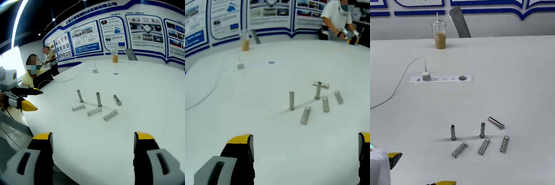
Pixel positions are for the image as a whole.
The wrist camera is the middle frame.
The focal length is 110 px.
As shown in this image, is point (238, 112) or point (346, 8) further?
point (346, 8)

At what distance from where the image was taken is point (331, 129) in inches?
8.44

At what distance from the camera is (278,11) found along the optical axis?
5.616ft

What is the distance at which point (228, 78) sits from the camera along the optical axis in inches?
17.99

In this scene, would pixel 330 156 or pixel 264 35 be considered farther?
pixel 264 35

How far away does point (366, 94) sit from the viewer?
0.289 metres

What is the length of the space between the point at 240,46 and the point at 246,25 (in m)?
0.456

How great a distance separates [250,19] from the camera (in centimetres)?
168.3

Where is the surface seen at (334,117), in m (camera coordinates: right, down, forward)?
(0.147, 0.068, 0.243)

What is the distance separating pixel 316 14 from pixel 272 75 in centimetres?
248.5

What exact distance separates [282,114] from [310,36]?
2.575 metres

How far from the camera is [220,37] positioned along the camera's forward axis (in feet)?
5.593

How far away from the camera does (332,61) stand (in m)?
0.545

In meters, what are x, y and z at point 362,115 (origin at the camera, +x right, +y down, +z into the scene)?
(0.235, 0.073, 0.225)

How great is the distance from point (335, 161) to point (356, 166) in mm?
48

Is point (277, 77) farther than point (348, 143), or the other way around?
point (277, 77)

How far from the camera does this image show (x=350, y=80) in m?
0.373
